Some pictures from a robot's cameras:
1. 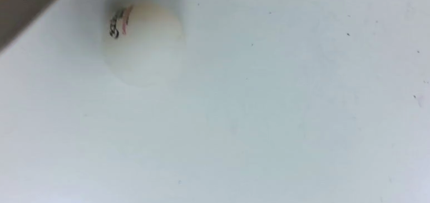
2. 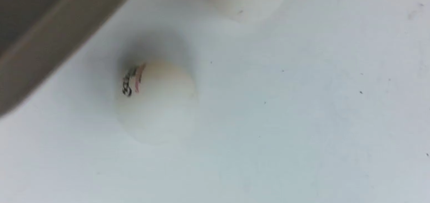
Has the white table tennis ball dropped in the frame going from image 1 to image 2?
yes
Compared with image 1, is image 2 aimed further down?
no
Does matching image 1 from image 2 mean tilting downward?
yes
